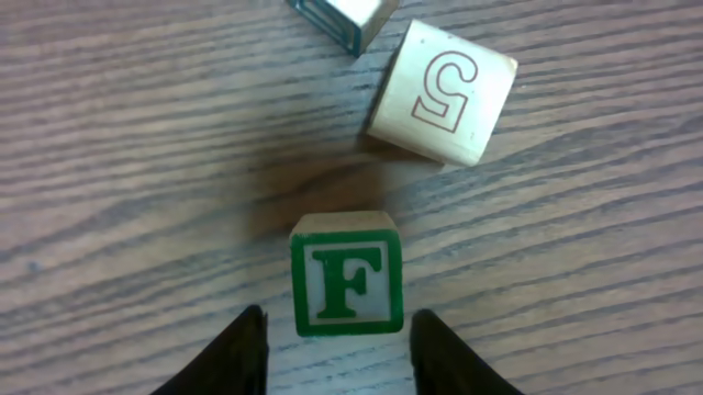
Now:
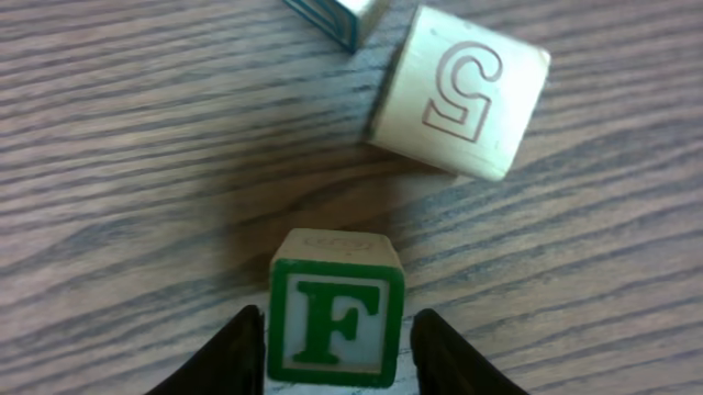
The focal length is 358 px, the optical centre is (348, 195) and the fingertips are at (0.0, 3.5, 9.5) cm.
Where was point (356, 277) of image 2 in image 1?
[360, 241]
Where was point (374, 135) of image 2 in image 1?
[371, 126]
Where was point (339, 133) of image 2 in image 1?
[343, 124]
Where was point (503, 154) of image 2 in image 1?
[477, 143]
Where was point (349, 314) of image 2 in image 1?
[358, 273]
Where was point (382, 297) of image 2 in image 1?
[383, 256]
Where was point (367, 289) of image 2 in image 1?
[370, 250]
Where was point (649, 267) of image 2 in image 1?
[609, 249]
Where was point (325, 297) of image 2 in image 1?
[336, 262]
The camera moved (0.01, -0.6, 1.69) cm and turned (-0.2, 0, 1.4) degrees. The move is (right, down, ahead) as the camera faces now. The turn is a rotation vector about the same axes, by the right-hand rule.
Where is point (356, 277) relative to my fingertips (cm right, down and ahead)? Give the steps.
Match in image 1: (360, 241)
Lens distortion: small
Corrected for the turn = (360, 241) rotated by (0.2, 0, -1.4) degrees = (361, 239)
Disparity in y = 239 - 277 = -38 px
Pixels from centre = 239 - 195 = 44 px
Depth = (focal length * move down - pixels from centre * move ahead) / disparity = (358 * (-0.6) - 44 * 1.69) / (-38) = (-214.8 - 74.36) / (-38) = -289.16 / (-38) = 7.6 cm
Right of the camera = (x - centre x) * depth / focal length = (356 - 348) * 7.6 / 358 = 0.2 cm
Down from the camera = (y - centre y) * depth / focal length = (277 - 195) * 7.6 / 358 = 1.7 cm
Offset = (right, down, depth) - fingertips = (0.2, 1.7, 7.6) - (0.0, 3.5, 9.5) = (0.2, -1.8, -1.9) cm
Between the fingers? no
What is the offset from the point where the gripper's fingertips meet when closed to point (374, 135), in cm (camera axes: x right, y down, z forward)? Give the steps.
Match in image 1: (371, 126)
Lens distortion: small
Corrected for the turn = (371, 126) rotated by (0.2, 0, -1.4) degrees = (369, 124)
Disparity in y = 124 - 135 = -11 px
Pixels from centre = 124 - 195 = -71 px
Depth = (focal length * move down - pixels from centre * move ahead) / disparity = (358 * (-0.6) - (-71) * 1.69) / (-11) = (-214.8 - (-119.99)) / (-11) = -94.81 / (-11) = 8.6 cm
Right of the camera = (x - centre x) * depth / focal length = (374 - 348) * 8.6 / 358 = 0.6 cm
Down from the camera = (y - centre y) * depth / focal length = (135 - 195) * 8.6 / 358 = -1.4 cm
Offset = (right, down, depth) - fingertips = (0.6, -1.4, 8.6) - (0.0, 3.5, 9.5) = (0.6, -4.9, -0.9) cm
Between the fingers? no
